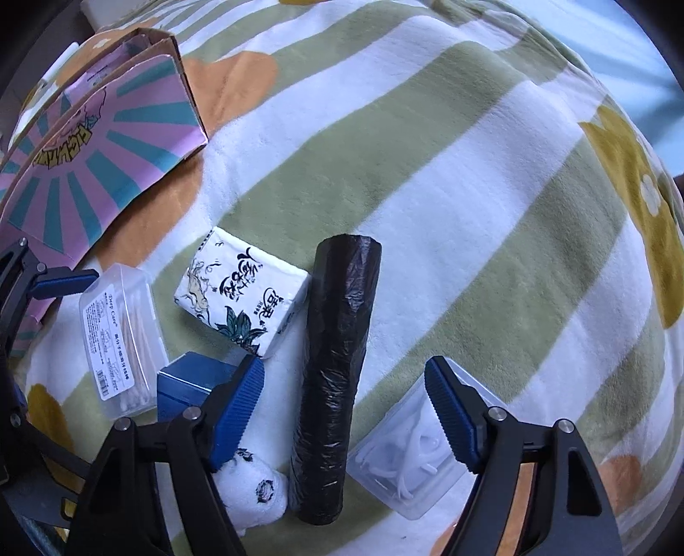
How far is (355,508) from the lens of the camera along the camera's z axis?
4.50 inches

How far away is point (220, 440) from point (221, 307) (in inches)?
2.55

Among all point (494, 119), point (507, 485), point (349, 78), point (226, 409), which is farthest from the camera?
point (349, 78)

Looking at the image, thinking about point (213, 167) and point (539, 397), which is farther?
point (213, 167)

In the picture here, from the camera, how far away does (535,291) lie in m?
0.129

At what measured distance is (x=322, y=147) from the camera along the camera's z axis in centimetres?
15.7

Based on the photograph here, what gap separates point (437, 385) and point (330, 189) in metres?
0.122

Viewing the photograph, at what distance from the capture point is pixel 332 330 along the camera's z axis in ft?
0.370

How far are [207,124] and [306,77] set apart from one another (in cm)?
9.5

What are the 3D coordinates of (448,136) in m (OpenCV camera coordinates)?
(0.076, -0.110, 0.151)

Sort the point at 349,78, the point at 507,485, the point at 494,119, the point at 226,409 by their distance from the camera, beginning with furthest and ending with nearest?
the point at 349,78 → the point at 494,119 → the point at 226,409 → the point at 507,485

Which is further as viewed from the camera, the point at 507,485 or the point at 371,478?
the point at 371,478

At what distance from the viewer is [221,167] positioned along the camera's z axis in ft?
0.509

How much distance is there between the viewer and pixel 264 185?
0.500 ft

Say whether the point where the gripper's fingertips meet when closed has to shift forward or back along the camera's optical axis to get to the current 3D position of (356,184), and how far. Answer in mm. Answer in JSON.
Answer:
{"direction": "forward", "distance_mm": 21}

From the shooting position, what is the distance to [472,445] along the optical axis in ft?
0.200

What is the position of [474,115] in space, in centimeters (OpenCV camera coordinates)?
(10.2, -13.4, 14.9)

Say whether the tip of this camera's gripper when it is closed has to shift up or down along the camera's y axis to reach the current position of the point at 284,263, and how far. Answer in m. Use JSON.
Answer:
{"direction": "up", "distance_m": 0.049}

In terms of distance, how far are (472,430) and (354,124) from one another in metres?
0.189

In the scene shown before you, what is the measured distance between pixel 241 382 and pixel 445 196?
0.151 m

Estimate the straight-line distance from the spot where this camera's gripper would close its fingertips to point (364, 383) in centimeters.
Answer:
1.6

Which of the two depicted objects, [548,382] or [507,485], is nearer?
[507,485]

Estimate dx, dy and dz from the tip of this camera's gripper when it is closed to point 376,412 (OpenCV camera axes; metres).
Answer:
(0.017, 0.028, -0.002)

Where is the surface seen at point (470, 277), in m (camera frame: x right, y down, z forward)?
(0.072, -0.007, 0.136)

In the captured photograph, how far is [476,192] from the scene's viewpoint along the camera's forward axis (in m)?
0.143

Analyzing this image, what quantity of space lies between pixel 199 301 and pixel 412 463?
145mm

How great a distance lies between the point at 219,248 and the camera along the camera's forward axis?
12.3 cm
